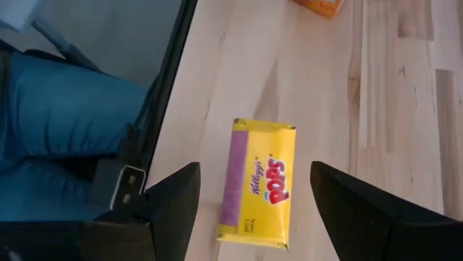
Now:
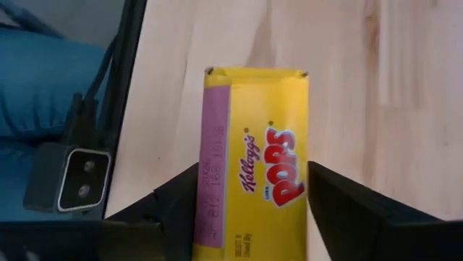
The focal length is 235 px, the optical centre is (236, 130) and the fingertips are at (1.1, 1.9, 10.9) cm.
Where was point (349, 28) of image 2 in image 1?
[337, 86]
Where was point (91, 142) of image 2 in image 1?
[133, 160]
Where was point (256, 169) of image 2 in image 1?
[260, 181]
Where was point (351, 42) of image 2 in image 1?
[338, 97]
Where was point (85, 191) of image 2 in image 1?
[127, 198]
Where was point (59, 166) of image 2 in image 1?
[114, 177]
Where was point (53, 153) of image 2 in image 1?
[111, 167]
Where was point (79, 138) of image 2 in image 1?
[127, 157]
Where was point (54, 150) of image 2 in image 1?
[112, 165]
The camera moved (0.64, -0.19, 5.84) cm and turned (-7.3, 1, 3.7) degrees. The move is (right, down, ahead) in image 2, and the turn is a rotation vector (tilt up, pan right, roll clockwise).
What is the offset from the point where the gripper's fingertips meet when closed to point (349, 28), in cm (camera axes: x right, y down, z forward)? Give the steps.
Match in image 1: (337, 86)
Lens distortion: small
Without the rotation = (337, 86) rotated by (7.3, -1, -3.7) degrees = (331, 48)
Parallax in y = 48 - 28 = 20 px
Pixels from centre = 48 - 130 = -82 px
Depth = (focal length * move down - pixels from centre * move ahead) / parallax = (235 * (-0.19) - (-82) * 5.84) / 20 = (-44.65 - (-478.88)) / 20 = 434.23 / 20 = 21.7 cm
Right of the camera: about 10.6 cm
Down from the camera: about -9.5 cm
Offset = (right, down, depth) - fingertips = (10.6, -9.5, 21.7) - (1.1, 1.9, 10.9) = (9.5, -11.4, 10.8) cm
Is that point where the fingertips would close? no
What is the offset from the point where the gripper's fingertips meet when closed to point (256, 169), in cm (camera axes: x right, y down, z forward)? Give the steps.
Match in image 1: (260, 181)
Lens distortion: small, but the parallax is too slight for a reliable depth
Depth by eye: about 7.8 cm
Right of the camera = (x - centre x) * depth / focal length = (256 - 236) * 7.8 / 235 = 0.7 cm
Down from the camera = (y - centre y) * depth / focal length = (169 - 130) * 7.8 / 235 = 1.3 cm
Offset = (right, down, depth) - fingertips = (0.7, 1.3, 7.8) - (1.1, 1.9, 10.9) = (-0.4, -0.6, -3.1) cm
Is that point where the fingertips would close? maybe
